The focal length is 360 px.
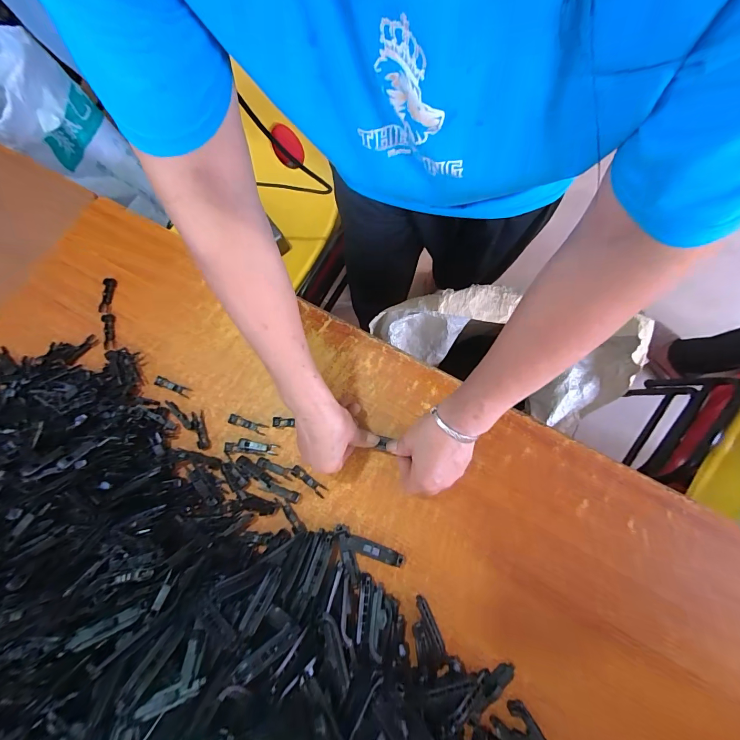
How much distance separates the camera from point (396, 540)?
0.46 meters

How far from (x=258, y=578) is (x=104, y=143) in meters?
1.15

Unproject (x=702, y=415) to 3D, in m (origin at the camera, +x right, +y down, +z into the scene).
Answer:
(0.652, 0.090, 0.706)

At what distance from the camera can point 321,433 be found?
0.39m

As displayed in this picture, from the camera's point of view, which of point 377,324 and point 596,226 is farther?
point 377,324

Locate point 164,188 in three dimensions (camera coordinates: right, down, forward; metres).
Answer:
(-0.158, -0.139, 0.276)

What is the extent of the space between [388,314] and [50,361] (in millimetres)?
497

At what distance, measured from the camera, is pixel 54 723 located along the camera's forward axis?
1.123 feet

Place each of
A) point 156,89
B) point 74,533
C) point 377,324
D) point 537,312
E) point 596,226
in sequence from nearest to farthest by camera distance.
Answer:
point 156,89
point 596,226
point 537,312
point 74,533
point 377,324

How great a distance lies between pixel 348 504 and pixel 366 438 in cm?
9.2

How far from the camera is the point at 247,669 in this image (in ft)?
1.19

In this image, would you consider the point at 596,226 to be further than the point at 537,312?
No

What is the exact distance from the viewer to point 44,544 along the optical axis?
1.282 ft

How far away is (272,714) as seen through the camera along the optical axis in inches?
13.56

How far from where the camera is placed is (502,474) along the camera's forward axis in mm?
470

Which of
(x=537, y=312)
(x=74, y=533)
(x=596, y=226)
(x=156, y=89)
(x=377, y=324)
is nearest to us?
(x=156, y=89)

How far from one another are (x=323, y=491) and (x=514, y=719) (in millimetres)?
330

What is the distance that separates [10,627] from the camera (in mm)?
358

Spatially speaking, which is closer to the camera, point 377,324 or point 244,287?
point 244,287

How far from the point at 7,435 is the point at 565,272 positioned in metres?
0.64

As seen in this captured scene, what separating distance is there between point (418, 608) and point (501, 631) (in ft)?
0.33

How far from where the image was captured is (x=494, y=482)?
46.8 cm

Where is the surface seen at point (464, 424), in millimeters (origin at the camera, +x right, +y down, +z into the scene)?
(93, 54, 356)
